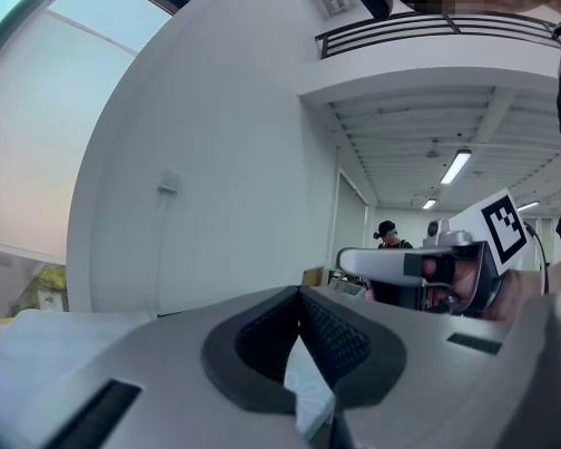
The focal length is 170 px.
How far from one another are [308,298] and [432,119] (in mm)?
3089

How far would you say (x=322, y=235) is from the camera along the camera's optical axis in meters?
2.279

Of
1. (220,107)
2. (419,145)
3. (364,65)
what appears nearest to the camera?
(220,107)

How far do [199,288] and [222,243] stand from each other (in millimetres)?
280

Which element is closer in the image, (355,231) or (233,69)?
(233,69)

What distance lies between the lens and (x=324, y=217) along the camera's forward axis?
231.8cm

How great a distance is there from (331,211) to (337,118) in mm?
1538

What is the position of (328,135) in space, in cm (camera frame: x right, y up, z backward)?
(76.5, 142.1, -238.0)

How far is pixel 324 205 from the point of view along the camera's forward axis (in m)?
2.300

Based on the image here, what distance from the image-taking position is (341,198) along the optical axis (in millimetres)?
3432

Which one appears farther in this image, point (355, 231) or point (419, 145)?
point (355, 231)

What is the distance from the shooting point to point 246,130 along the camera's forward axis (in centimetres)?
104.5

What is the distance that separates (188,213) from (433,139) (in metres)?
3.598

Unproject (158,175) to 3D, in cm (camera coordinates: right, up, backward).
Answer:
(-55.5, 20.8, -65.4)

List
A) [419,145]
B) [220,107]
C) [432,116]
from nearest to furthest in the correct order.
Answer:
[220,107], [432,116], [419,145]

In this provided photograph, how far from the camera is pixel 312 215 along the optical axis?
6.521 ft

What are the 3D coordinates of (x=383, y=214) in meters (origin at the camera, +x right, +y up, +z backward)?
(4.193, 0.343, -6.130)

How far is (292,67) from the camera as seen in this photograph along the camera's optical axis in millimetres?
1401

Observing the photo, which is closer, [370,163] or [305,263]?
[305,263]

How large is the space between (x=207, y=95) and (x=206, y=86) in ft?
0.189

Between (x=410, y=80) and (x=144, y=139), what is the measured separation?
6.800 feet

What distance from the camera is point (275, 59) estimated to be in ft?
3.834

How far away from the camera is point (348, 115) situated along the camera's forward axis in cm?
217.8
